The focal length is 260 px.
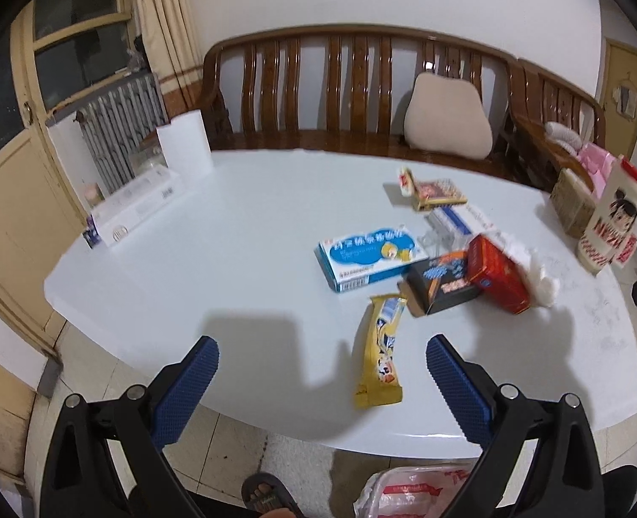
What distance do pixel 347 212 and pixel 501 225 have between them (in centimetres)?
24.6

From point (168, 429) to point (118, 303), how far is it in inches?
12.07

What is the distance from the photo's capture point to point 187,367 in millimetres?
81

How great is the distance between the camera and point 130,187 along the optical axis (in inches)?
15.77

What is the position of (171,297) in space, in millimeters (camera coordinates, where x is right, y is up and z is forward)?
(-178, -46, 276)

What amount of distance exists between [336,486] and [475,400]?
67.4 cm

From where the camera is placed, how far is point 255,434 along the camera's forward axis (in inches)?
22.89

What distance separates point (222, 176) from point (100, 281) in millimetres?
298

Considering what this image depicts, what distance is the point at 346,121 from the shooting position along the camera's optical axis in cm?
117.3

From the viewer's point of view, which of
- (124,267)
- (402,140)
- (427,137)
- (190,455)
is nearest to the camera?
(124,267)

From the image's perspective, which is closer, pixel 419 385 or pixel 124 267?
pixel 419 385

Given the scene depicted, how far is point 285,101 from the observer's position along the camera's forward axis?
45.94 inches

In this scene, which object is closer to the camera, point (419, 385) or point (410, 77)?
point (419, 385)

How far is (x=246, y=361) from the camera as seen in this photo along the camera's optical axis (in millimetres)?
224

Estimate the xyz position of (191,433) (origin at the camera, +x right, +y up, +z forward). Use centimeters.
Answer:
(-37.6, -50.9, 56.9)

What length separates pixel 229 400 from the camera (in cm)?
19.9

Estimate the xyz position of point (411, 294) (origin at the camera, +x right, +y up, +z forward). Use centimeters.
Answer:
(9.8, -3.7, 26.0)

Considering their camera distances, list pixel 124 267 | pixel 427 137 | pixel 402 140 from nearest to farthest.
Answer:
pixel 124 267, pixel 427 137, pixel 402 140

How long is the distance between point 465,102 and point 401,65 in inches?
14.70

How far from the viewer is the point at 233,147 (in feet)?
3.814

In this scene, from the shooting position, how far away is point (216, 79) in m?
1.076

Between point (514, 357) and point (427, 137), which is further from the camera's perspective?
point (427, 137)

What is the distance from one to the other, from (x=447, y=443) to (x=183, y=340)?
0.273m
